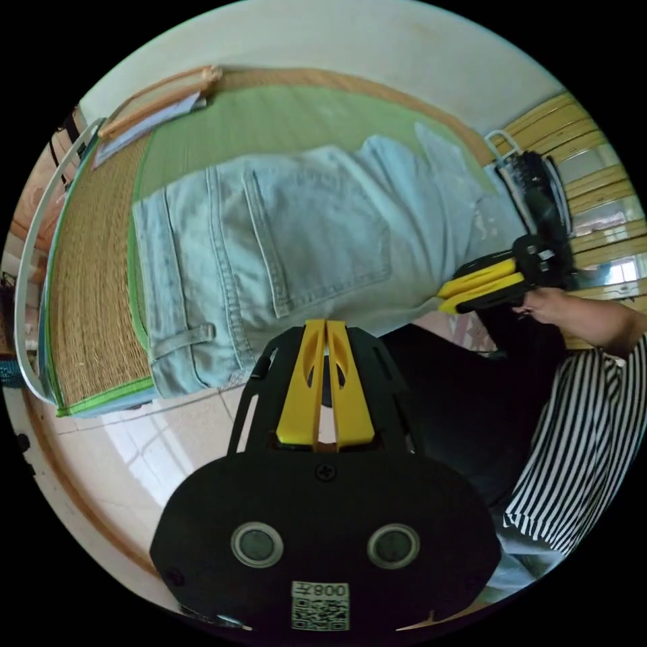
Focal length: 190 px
| range to pixel column 283, row 378 (inches) | 3.3 |
| range to pixel column 354, row 255 (inches) | 9.7 |
| line length pixel column 354, row 255 to pixel column 337, row 159 (inches) | 6.7 |
| 3D distance between pixel column 222, row 179 and pixel column 264, row 438 (inches) | 11.4 |
